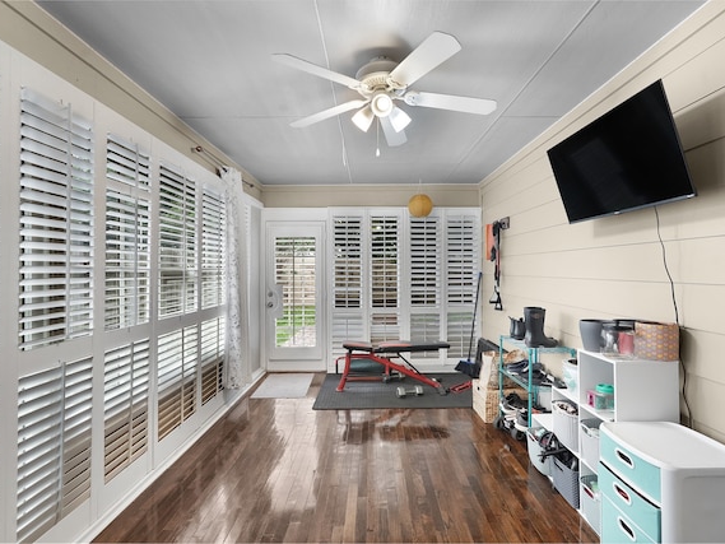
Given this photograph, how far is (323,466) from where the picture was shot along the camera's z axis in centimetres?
266

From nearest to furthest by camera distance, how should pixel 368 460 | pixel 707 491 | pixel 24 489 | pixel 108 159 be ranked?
1. pixel 707 491
2. pixel 24 489
3. pixel 108 159
4. pixel 368 460

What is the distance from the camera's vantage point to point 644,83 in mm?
2033

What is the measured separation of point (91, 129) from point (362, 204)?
135 inches

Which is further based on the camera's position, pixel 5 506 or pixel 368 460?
pixel 368 460

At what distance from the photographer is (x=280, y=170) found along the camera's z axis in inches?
172

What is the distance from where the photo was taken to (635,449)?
1.52 m

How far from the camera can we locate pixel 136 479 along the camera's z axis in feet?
7.97

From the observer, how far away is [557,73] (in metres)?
2.23

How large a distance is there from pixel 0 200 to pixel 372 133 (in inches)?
95.0

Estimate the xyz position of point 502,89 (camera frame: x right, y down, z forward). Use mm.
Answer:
(926, -1198, 2434)

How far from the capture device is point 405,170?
14.4 ft

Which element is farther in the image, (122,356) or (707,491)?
(122,356)

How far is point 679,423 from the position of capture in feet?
5.96

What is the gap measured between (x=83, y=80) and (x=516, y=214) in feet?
11.7

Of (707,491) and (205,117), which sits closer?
(707,491)

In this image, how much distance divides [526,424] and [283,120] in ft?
9.87

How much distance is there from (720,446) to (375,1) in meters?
2.40

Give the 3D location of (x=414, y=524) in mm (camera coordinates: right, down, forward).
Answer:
(289, 1375, 2040)

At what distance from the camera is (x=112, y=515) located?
2170 millimetres

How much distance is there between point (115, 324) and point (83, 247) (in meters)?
0.50

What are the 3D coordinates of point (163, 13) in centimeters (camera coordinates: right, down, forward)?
(-91, -119, 177)

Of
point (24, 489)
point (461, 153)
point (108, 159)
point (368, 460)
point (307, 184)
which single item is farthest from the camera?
point (307, 184)
